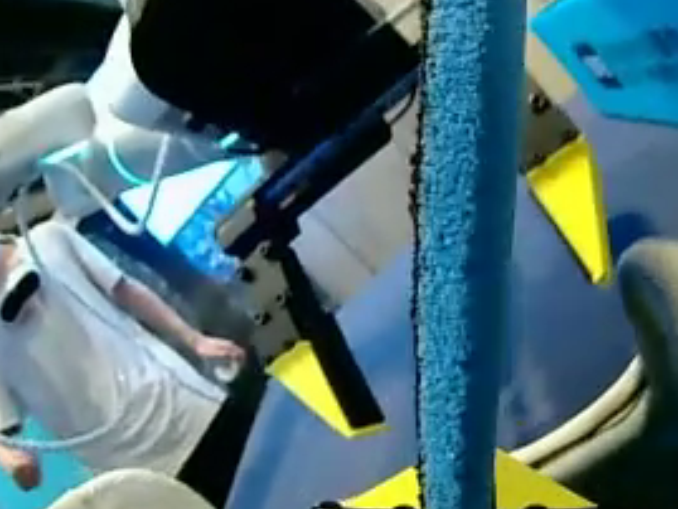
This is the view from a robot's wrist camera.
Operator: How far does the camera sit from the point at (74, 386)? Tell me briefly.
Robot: Relative to the camera, the point at (74, 386) sits at a depth of 43.8 inches.
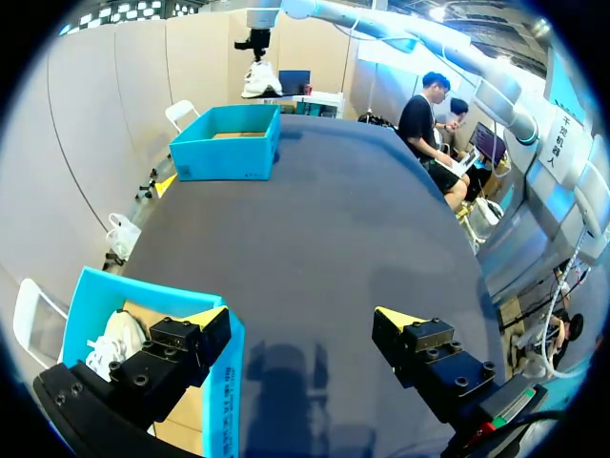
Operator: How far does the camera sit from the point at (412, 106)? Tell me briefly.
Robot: Relative to the camera, the point at (412, 106) sits at a depth of 44.0 inches.
